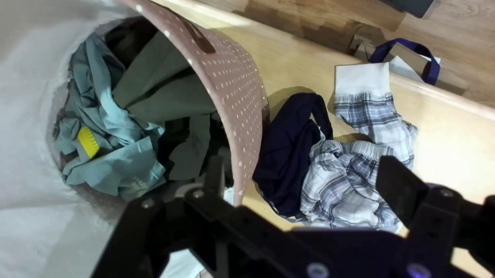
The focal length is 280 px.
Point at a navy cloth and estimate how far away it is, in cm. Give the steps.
Pixel: (288, 154)
Edges: (268, 203), (315, 93)
Apparent size = √((315 - 268)² + (203 - 93)²) = 120 px
True size ≈ 27.4 cm
Distance from the camera = focal length · true size / apparent size = 280 · 27.4 / 120 = 63.9 cm
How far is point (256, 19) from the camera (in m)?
1.094
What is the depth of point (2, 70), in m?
0.342
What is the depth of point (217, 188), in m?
0.126
